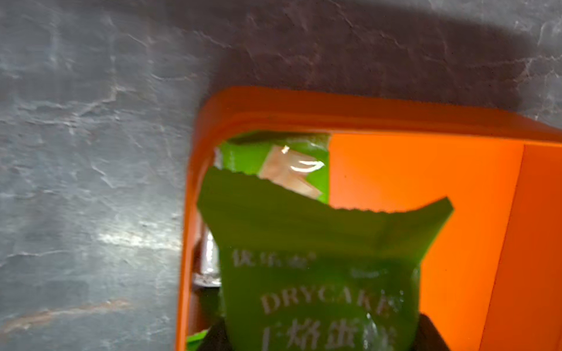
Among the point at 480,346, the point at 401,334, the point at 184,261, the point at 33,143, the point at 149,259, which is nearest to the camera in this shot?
the point at 401,334

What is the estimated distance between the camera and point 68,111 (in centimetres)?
17.5

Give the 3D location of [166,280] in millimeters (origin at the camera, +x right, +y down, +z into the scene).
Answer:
(-54, 46, 211)

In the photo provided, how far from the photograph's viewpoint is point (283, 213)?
0.288 ft

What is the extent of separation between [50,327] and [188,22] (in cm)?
14.8

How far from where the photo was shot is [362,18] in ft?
0.592

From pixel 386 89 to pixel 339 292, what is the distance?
0.446ft

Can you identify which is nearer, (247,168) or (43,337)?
(247,168)

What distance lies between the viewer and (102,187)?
18.9 cm

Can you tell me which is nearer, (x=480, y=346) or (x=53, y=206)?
(x=53, y=206)

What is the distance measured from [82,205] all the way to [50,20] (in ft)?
0.249

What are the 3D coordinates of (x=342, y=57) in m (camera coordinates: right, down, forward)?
(0.031, -0.054, 0.186)

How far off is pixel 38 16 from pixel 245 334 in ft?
0.480

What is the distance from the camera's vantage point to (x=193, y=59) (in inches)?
6.91

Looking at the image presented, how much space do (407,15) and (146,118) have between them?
13.2 cm

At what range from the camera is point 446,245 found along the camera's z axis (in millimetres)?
233

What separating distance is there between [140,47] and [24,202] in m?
0.080

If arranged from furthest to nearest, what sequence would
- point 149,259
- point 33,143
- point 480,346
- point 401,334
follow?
point 480,346
point 149,259
point 33,143
point 401,334

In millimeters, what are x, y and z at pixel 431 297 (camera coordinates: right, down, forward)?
(92, 68, 243)

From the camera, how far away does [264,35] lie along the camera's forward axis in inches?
6.95

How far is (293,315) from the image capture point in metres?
0.085

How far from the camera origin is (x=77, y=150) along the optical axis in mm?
182

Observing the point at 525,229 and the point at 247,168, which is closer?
the point at 247,168
